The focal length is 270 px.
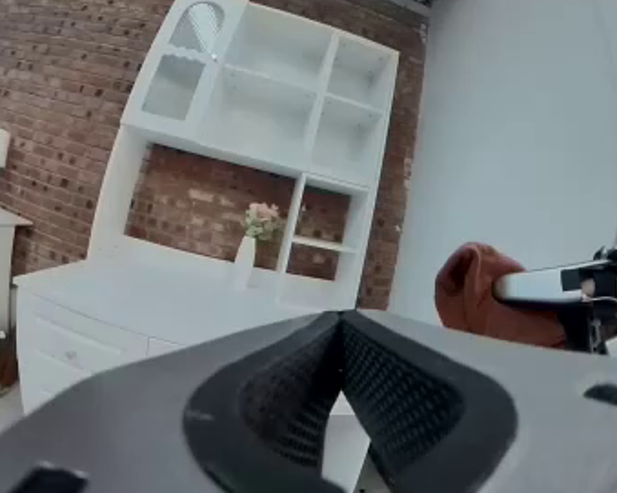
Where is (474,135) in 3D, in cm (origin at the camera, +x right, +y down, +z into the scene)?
(70.0, -44.1, 96.8)

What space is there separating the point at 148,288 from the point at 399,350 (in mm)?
976

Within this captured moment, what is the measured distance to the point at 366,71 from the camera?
1.166 m

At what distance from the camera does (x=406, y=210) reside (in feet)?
4.623

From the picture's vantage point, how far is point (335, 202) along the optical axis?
1.351 m

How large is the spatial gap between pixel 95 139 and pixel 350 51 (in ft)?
4.301

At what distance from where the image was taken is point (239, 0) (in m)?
0.831

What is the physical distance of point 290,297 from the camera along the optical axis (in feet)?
3.730

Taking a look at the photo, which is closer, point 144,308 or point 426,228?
point 144,308

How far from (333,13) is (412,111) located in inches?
29.58

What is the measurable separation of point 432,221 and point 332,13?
129.7cm

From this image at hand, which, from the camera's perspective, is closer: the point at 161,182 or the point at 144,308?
the point at 144,308

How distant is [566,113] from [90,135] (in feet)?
6.465

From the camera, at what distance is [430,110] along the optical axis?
126.6 centimetres

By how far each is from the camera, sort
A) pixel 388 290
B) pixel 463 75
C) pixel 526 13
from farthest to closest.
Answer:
pixel 388 290, pixel 463 75, pixel 526 13

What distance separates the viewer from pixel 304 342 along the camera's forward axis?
0.093m

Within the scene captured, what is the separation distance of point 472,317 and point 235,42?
4.029 feet

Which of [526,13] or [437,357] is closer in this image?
[437,357]

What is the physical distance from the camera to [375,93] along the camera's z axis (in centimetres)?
112.5

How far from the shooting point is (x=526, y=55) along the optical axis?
0.676 m

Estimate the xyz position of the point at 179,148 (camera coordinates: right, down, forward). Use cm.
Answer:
(-58.1, -41.1, 111.2)

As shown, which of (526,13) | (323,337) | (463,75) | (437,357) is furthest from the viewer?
(463,75)

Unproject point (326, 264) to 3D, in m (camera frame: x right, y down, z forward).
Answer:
(0.089, 0.092, 1.378)
